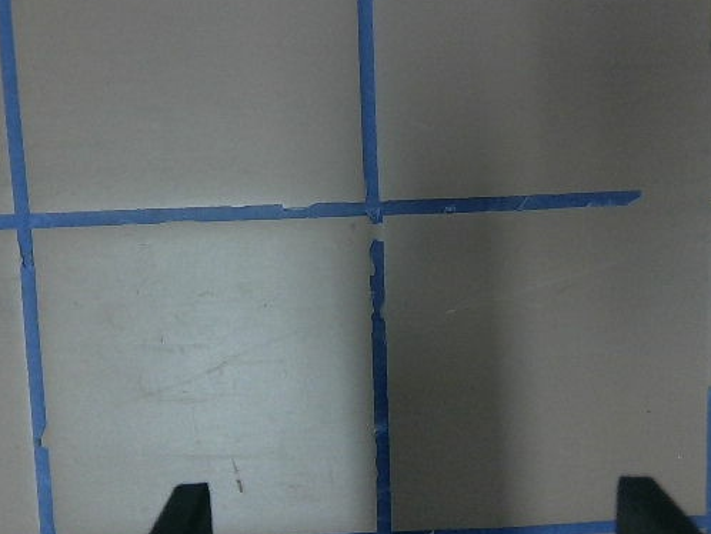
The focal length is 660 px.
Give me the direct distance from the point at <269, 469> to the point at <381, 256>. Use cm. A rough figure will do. 17 cm
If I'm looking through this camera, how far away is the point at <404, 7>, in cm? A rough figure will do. 45 cm
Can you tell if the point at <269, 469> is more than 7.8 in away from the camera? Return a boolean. True
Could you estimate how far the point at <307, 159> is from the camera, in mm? 456 mm
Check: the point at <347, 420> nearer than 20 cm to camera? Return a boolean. False
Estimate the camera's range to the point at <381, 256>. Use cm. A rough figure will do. 46 cm
